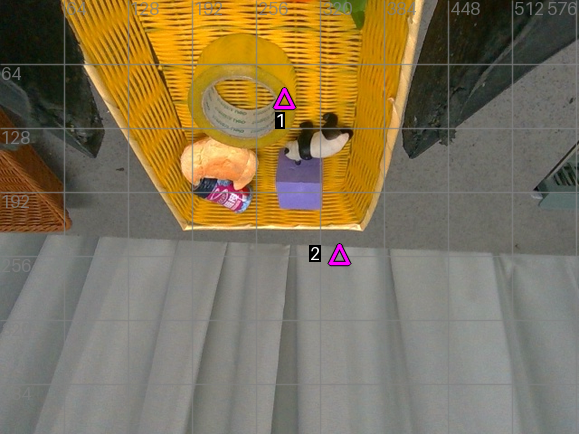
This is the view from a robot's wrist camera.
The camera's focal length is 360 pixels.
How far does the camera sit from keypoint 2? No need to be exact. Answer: 72 centimetres.
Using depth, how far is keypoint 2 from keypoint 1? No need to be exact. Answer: 42 centimetres.
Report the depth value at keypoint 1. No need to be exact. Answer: 36 centimetres.
